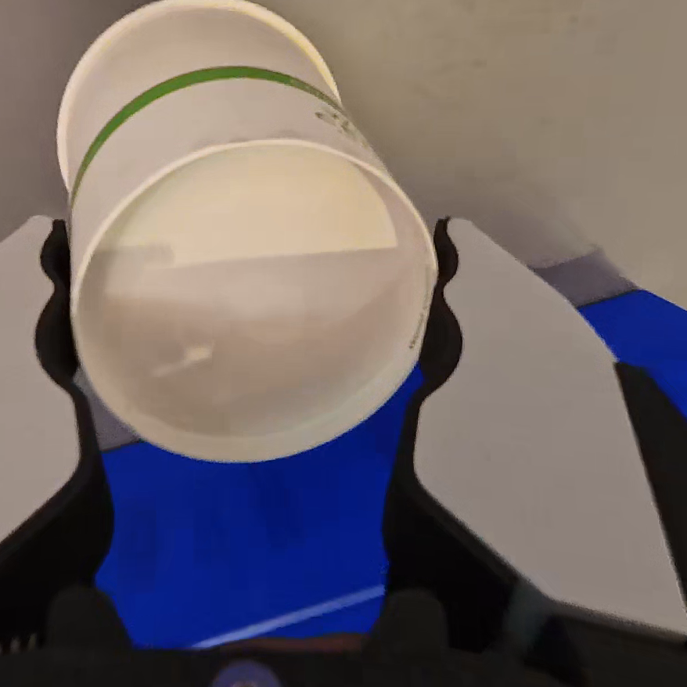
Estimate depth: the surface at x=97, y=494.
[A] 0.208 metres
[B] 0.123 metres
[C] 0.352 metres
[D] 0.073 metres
D

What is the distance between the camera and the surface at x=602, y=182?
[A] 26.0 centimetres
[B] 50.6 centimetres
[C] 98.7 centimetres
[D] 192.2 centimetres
A

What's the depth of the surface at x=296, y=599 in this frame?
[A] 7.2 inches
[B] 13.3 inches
A

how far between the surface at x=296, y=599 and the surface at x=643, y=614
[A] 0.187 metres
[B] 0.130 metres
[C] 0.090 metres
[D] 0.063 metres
B

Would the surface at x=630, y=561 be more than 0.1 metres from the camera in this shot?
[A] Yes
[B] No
B

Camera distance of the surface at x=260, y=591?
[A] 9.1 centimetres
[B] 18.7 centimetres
B

